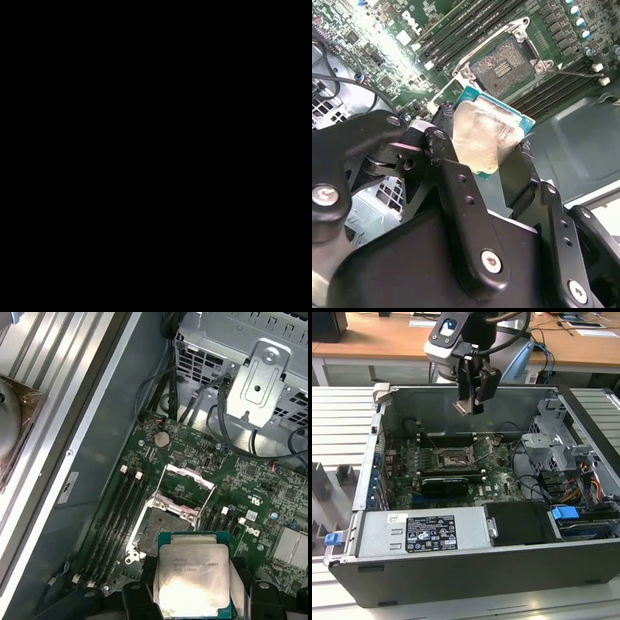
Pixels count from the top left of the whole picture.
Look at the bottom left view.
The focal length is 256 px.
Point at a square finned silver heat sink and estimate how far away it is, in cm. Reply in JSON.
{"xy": [295, 547], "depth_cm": 31.5}
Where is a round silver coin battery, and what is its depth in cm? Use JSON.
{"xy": [162, 439], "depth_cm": 32.8}
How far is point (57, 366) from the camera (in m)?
0.368
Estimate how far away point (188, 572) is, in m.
0.154
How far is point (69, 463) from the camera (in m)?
0.185
